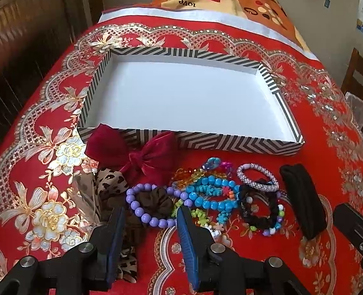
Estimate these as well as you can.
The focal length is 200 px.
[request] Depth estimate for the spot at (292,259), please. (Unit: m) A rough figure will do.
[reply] ~0.20 metres
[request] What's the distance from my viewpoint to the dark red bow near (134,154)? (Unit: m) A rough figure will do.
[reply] ~0.22 metres
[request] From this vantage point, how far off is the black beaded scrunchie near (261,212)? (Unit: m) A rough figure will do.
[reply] ~0.23 metres
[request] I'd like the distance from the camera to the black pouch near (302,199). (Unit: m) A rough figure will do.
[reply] ~0.22 metres
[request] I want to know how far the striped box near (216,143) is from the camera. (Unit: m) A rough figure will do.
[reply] ~0.26 metres
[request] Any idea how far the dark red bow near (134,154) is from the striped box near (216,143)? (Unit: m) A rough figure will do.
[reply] ~0.11 metres
